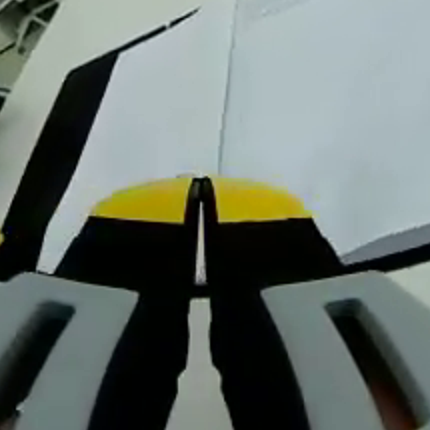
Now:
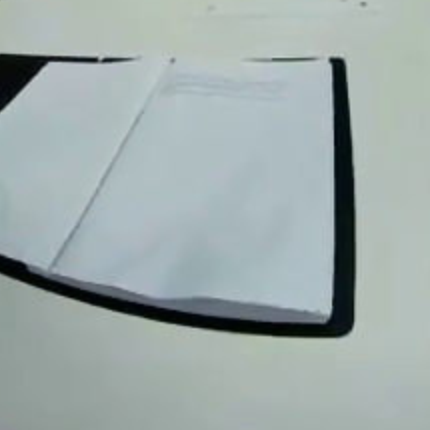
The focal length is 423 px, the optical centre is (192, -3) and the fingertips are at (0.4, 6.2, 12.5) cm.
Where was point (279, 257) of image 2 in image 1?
out of view
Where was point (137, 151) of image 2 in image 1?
[244, 98]
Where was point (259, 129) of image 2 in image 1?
[359, 15]
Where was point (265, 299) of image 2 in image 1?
out of view
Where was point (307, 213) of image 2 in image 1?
out of view
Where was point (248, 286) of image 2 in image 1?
out of view
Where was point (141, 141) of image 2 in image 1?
[244, 85]
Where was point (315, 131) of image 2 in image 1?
out of view
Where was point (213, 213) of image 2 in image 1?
[355, 129]
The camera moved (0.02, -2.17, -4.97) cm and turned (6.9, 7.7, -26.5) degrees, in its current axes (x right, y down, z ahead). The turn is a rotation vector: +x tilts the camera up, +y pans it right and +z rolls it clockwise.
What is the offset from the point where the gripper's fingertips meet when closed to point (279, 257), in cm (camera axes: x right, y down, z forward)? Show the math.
Match in image 1: out of view, so can't triangulate
Depth ≈ 23.2 cm
Right of the camera ≈ 5.6 cm
Down from the camera ≈ 16.7 cm
Offset = (right, down, depth) - fingertips = (5.6, 16.7, 23.2) - (0.4, 6.2, 12.5) = (5.2, 10.5, 10.7) cm
Between the fingers? no
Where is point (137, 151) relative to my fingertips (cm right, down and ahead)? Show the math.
Match in image 1: (244, 98)
Lens distortion: too large to triangulate
Depth ≈ 35.7 cm
Right of the camera ≈ -4.9 cm
Down from the camera ≈ 13.7 cm
Offset = (right, down, depth) - fingertips = (-4.9, 13.7, 35.7) - (0.4, 6.2, 12.5) = (-5.3, 7.5, 23.2) cm
Between the fingers? no
